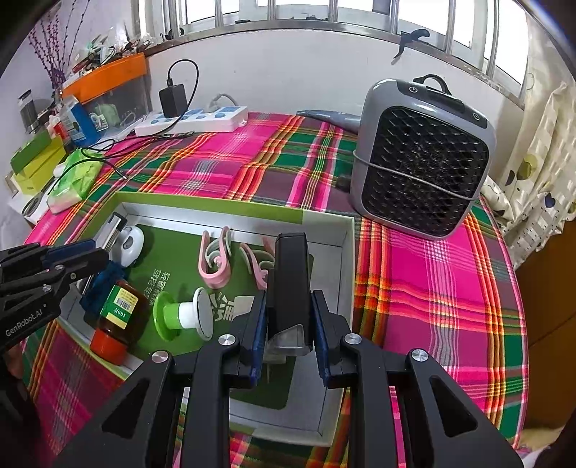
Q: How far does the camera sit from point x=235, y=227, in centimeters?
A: 18.4
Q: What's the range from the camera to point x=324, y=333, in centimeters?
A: 8.0
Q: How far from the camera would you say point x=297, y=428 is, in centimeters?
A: 9.7
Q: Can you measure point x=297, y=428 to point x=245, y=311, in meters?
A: 0.081
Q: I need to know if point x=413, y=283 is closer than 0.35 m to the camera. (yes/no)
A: yes
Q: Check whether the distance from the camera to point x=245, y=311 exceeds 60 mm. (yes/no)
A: yes
